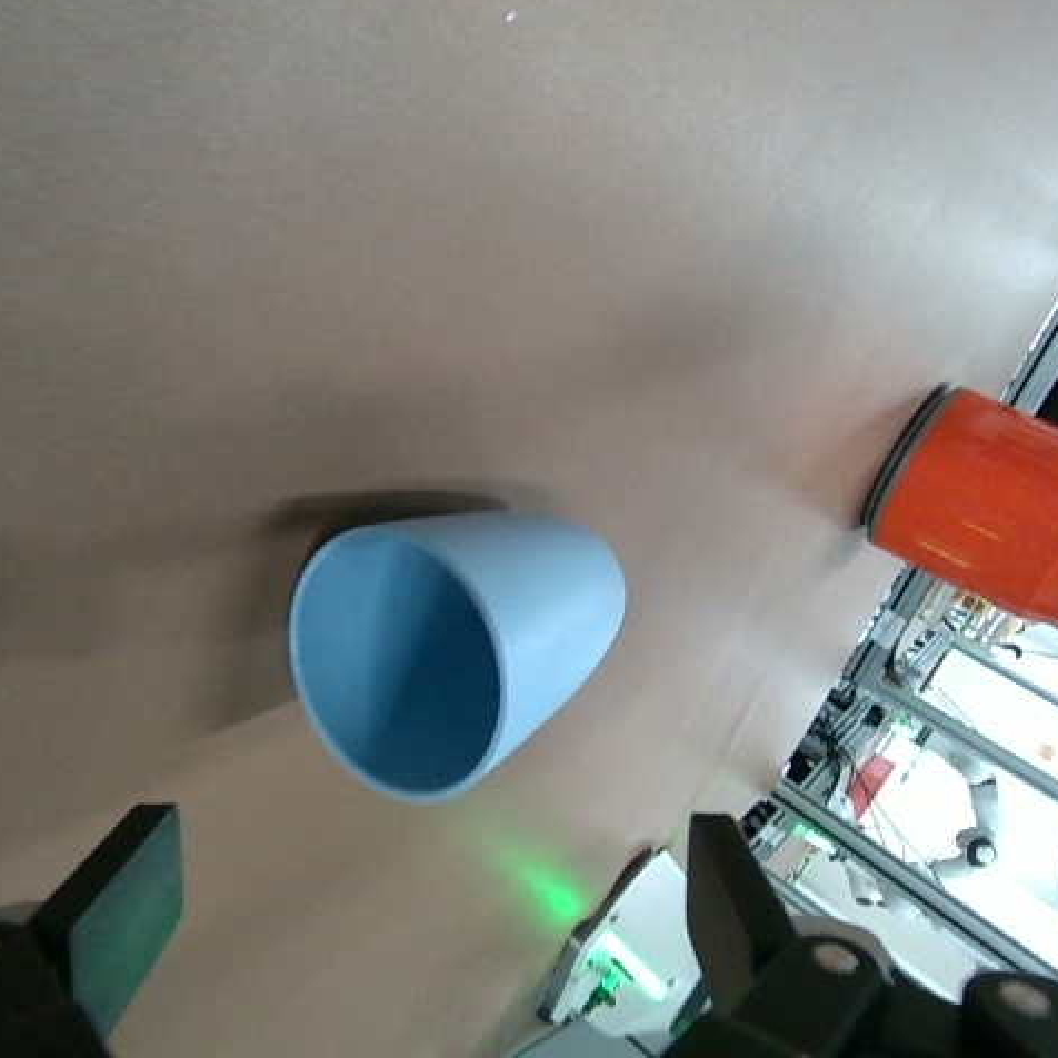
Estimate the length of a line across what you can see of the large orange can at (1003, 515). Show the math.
True size ≈ 16.5 cm
Opposite edges: (967, 589), (1050, 424)
Size in pixels = √((1050 − 967)² + (589 − 424)²) = 185 px
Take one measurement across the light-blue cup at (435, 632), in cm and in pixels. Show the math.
True size ≈ 10.2 cm
Opposite edges: (322, 738), (556, 520)
Size in pixels = √((556 − 322)² + (738 − 520)²) = 320 px
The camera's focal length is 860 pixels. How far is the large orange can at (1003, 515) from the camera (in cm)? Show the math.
Distance from the camera = focal length × true size ÷ size in pixels = 860 × 16.5 ÷ 185 = 76.7 cm
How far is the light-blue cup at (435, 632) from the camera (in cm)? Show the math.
Distance from the camera = focal length × true size ÷ size in pixels = 860 × 10.2 ÷ 320 = 27.4 cm
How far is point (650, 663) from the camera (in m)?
0.558
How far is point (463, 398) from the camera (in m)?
0.268
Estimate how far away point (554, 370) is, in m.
0.299
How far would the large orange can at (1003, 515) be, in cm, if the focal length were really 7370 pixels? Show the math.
Distance from the camera = focal length × true size ÷ size in pixels = 7370 × 16.5 ÷ 185 = 657.3 cm
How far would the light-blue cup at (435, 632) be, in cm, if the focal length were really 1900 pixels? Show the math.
Distance from the camera = focal length × true size ÷ size in pixels = 1900 × 10.2 ÷ 320 = 60.6 cm
